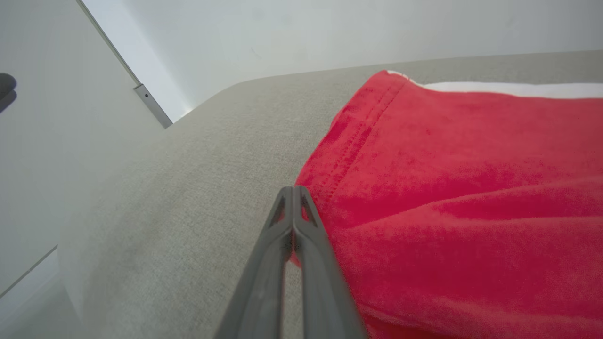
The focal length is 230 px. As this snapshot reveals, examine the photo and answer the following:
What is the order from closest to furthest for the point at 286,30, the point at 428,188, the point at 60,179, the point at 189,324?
the point at 428,188
the point at 189,324
the point at 286,30
the point at 60,179

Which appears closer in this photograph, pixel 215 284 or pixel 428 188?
pixel 428 188

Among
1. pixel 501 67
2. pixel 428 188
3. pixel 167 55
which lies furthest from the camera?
pixel 167 55

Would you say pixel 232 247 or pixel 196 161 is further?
pixel 196 161

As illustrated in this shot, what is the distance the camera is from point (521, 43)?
34.8 centimetres

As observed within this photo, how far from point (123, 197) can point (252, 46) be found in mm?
527

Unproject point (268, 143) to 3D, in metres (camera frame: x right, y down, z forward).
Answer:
(-0.035, -0.049, 0.252)

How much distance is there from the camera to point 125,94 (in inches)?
31.16

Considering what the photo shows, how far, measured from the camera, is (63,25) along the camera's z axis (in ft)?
1.959

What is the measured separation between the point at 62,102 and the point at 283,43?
2.195 feet

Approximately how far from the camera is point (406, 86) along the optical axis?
0.149m

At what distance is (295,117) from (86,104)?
31.55 inches

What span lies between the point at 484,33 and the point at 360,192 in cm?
45.8

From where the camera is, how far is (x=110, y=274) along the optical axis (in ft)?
0.706

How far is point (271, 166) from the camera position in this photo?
0.219 metres

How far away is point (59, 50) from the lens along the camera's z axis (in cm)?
60.3

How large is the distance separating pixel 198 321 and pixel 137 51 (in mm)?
1005

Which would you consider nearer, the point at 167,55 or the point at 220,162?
the point at 220,162

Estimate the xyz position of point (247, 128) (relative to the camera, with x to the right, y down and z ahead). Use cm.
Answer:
(-7.0, -7.9, 30.2)

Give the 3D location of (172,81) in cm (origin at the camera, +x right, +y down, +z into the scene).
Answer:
(-52.1, -43.2, 91.6)

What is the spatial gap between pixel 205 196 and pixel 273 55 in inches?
20.83

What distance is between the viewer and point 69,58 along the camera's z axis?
630 mm

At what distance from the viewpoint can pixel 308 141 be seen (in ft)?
0.738
